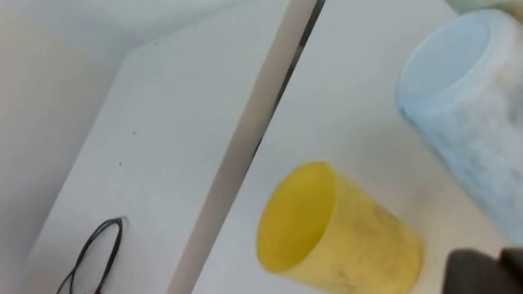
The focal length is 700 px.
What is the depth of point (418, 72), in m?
0.307
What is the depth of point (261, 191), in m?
0.687
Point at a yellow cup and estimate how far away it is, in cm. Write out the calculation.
Location: (328, 237)
Endpoints: (266, 206), (421, 260)
Span in pixels = √((421 − 266)² + (260 − 206)²) = 164 px
Physical span ≈ 10.6 cm
Distance = focal length × physical span / span in pixels = 700 × 10.6 / 164 = 45.2 cm
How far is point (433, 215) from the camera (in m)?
0.471
